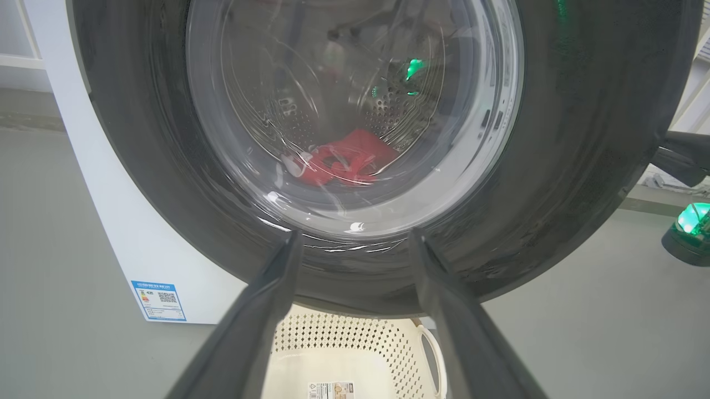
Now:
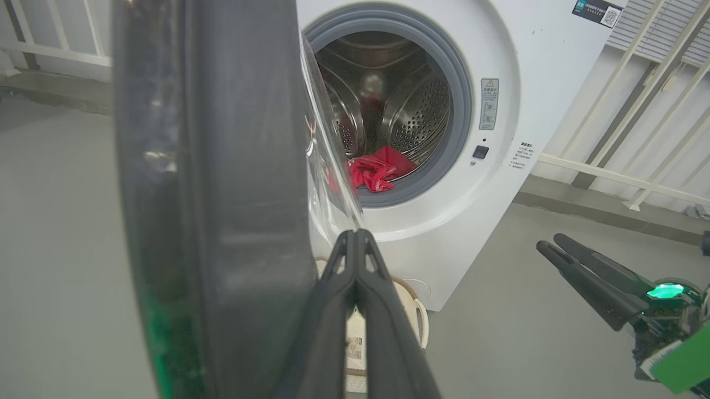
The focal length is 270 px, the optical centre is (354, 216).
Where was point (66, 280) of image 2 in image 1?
out of view
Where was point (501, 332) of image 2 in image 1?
[512, 339]
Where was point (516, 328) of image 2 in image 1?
[526, 330]
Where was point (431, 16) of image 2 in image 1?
out of view
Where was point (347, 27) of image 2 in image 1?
out of view
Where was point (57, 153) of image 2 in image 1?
out of view
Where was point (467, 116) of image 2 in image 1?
[476, 65]
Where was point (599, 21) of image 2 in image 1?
out of view
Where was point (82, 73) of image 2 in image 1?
out of view
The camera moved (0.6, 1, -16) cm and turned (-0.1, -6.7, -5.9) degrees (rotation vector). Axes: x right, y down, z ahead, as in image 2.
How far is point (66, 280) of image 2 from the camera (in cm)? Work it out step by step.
Match in image 1: out of view, so can't triangulate
Depth ≈ 63.3 cm
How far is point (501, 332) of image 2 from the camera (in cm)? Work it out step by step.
Match in image 1: (512, 339)
Lens distortion: small
Corrected for the turn = (512, 339) rotated by (0.1, 6.7, 5.9) degrees = (542, 366)
Disparity in x = 542 - 501 = 41 px
Pixels from centre = 542 - 354 = 188 px
Depth = (focal length × move right - pixels from centre × move ahead) / disparity = (270 × 0.6 - 188 × (-16)) / 41 = (162 - (-3008)) / 41 = 3170 / 41 = 77.3 cm
